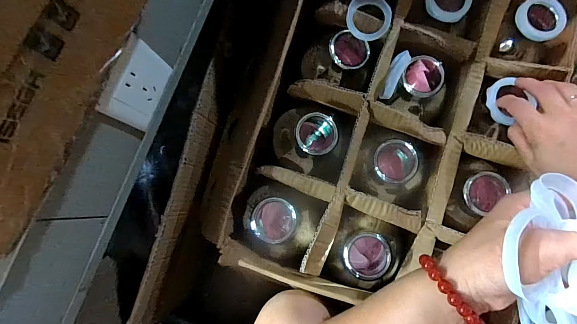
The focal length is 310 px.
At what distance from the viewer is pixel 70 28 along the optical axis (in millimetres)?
206

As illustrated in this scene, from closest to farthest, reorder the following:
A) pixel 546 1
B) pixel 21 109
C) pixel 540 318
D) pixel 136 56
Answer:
1. pixel 21 109
2. pixel 540 318
3. pixel 136 56
4. pixel 546 1

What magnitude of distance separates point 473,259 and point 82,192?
0.369 meters

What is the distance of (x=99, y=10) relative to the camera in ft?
0.724

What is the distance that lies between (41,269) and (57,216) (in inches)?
2.17

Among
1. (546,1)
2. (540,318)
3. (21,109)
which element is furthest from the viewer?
(546,1)

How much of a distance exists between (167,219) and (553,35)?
0.573 meters

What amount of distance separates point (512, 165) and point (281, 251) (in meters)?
0.303

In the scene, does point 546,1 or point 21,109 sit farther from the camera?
point 546,1

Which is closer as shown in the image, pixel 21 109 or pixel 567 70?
pixel 21 109

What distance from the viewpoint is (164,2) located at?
0.346m

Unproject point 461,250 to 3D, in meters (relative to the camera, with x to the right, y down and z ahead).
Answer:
(0.130, 0.066, 0.229)

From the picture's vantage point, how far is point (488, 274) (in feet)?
0.703

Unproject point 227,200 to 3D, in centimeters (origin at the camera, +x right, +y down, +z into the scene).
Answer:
(-7.0, 4.5, 37.6)

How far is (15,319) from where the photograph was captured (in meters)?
0.321

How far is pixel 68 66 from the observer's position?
0.707ft

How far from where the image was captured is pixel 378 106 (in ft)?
1.217

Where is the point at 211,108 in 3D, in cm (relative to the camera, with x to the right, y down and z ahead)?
(-12.5, -8.8, 52.7)

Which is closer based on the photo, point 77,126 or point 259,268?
point 77,126

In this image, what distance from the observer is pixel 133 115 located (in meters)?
0.362

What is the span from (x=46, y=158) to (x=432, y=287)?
11.29 inches

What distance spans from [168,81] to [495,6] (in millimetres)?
434

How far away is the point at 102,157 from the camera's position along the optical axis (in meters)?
0.352
